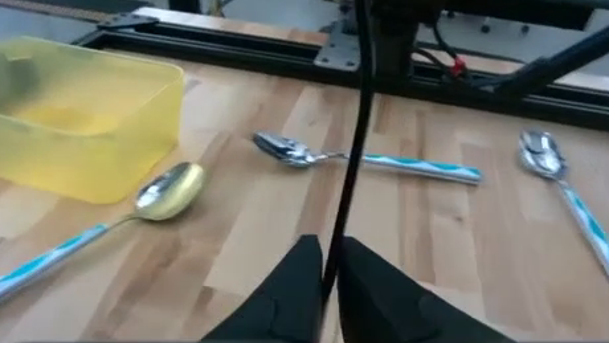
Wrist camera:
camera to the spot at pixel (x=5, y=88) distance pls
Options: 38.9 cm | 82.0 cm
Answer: 38.9 cm
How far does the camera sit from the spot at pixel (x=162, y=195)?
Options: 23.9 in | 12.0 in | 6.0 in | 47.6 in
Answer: 12.0 in
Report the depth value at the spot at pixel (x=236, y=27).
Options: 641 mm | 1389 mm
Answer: 641 mm
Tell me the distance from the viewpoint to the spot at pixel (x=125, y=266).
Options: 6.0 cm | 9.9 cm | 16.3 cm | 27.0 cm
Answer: 27.0 cm
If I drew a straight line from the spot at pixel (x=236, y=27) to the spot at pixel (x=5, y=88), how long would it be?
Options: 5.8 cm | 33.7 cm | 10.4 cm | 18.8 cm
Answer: 33.7 cm
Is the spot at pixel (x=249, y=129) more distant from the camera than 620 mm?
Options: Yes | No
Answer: No
